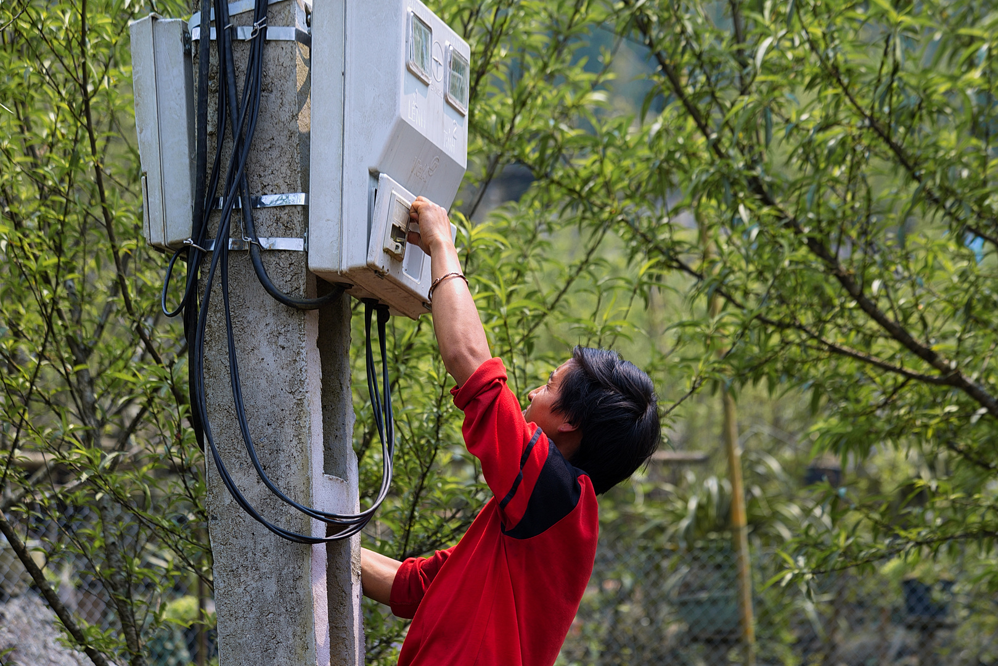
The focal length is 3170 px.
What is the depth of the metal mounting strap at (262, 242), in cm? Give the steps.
Edges: (204, 243), (306, 243)
Real size ≈ 17.8 cm
Size in the image = 306 − 204 = 102 px
Distance from the camera = focal length × real size ÷ size in the image = 3170 × 17.8 ÷ 102 = 553.2 cm
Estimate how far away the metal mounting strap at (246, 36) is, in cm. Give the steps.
Edges: (190, 31), (311, 36)
Real size ≈ 21.3 cm
Size in the image = √((311 − 190)² + (36 − 31)²) = 121 px
Distance from the camera = focal length × real size ÷ size in the image = 3170 × 21.3 ÷ 121 = 558.0 cm
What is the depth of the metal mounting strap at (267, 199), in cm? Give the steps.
Edges: (215, 204), (308, 198)
Real size ≈ 16.4 cm
Size in the image = √((308 − 215)² + (204 − 198)²) = 93 px
Distance from the camera = focal length × real size ÷ size in the image = 3170 × 16.4 ÷ 93 = 559.0 cm
